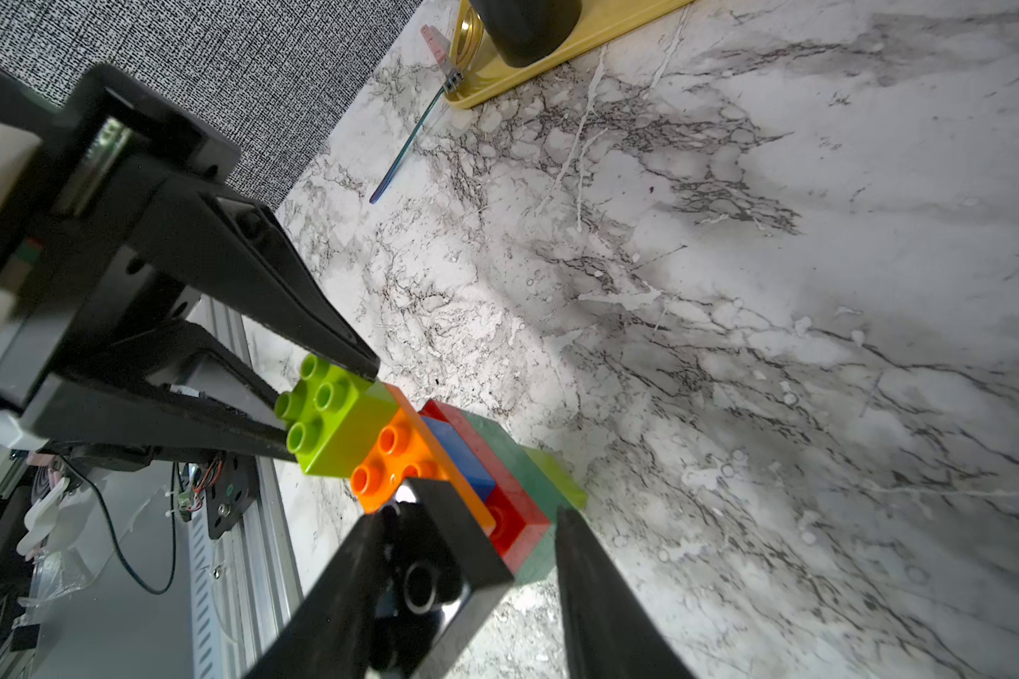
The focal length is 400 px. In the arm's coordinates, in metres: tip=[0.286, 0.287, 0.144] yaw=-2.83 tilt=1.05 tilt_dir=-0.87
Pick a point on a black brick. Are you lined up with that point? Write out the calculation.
Black brick: at (436, 560)
Where the gripper would land if lowered vertically: (470, 540)
Error right in the picture ≈ 0.000 m
Error up in the picture ≈ -0.004 m
Picture right, in the arm's axes = (cos(yaw), sin(yaw)) = (cos(-2.83), sin(-2.83)) = (-0.952, -0.307)
Picture up, in the arm's axes = (-sin(yaw), cos(yaw)) = (0.307, -0.952)
Move = error right × picture right + error up × picture up = 0.000 × (-0.952, -0.307) + (-0.004) × (0.307, -0.952) = (-0.001, 0.004) m
Goal = tip + move = (0.286, 0.287) + (-0.001, 0.004) = (0.285, 0.291) m
Length of the move = √((-0.001)² + 0.004²) = 0.004 m
Lined up (within 0.02 m)? 0.004 < 0.02, so yes
